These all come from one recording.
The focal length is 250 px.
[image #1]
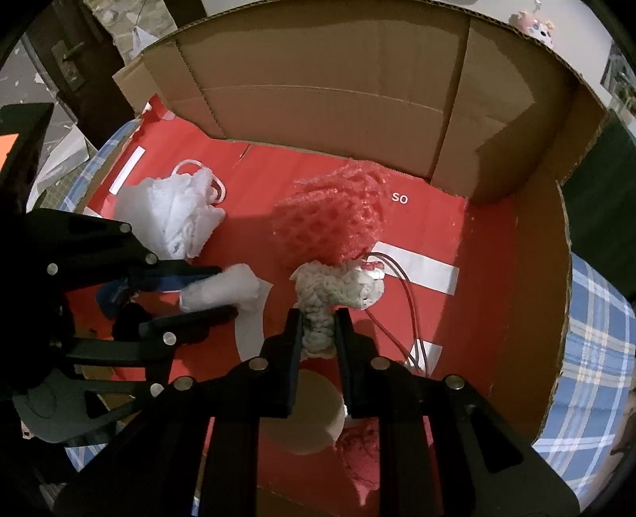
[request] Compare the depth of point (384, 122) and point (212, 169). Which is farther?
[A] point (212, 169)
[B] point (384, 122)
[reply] A
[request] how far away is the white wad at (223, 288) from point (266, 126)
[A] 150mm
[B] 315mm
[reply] A
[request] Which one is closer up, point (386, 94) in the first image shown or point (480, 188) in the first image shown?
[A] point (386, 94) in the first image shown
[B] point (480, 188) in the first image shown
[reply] A
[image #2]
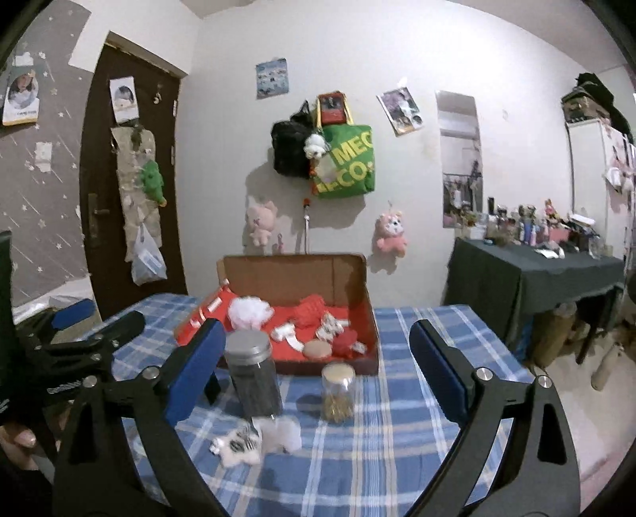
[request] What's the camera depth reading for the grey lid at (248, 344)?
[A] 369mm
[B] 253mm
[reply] B
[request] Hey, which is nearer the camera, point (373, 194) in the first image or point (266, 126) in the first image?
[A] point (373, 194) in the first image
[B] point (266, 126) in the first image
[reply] A
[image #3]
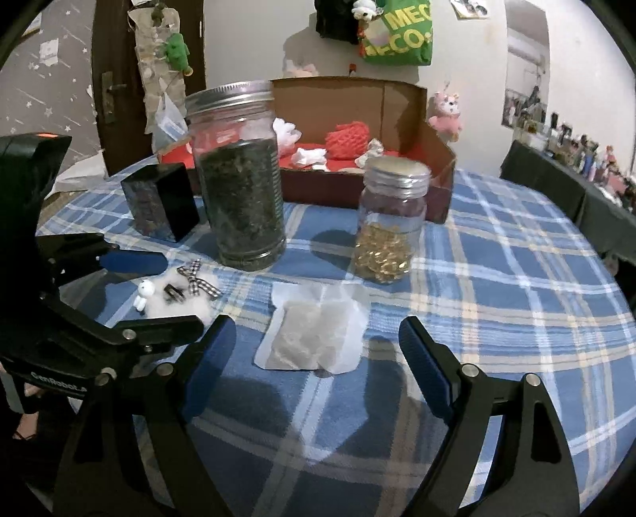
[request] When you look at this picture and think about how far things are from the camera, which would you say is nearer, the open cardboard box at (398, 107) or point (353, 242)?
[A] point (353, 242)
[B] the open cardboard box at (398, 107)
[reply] A
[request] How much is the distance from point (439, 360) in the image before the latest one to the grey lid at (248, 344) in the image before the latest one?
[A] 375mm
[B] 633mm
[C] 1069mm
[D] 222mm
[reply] D
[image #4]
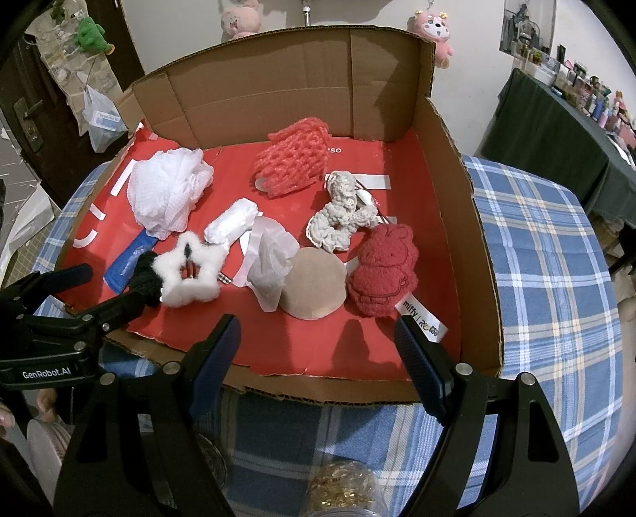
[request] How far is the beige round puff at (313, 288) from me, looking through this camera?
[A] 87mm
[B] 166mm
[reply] B
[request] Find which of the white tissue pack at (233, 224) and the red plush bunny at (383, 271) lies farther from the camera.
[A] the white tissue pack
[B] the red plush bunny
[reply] A
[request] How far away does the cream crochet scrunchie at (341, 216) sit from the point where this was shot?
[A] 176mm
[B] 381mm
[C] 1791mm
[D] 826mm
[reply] A
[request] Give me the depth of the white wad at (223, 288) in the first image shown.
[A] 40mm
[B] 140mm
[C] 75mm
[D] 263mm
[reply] B
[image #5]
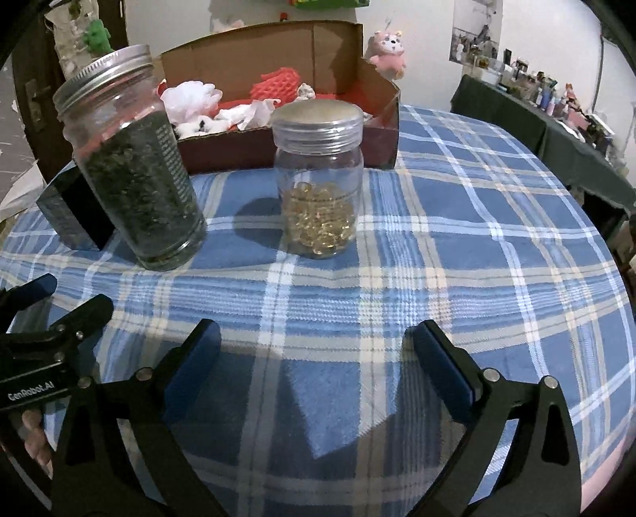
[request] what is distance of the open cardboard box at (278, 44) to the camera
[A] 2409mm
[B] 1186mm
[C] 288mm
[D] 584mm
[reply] C
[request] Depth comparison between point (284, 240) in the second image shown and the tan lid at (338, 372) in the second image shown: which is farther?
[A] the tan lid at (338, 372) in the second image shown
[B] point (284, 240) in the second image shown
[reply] B
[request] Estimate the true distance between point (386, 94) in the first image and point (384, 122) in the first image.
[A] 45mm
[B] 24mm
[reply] B
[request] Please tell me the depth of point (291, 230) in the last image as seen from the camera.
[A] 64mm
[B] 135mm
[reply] B
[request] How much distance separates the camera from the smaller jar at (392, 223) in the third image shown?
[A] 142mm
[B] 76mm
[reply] A
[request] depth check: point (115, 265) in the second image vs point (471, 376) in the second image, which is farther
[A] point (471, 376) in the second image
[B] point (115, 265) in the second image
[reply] B
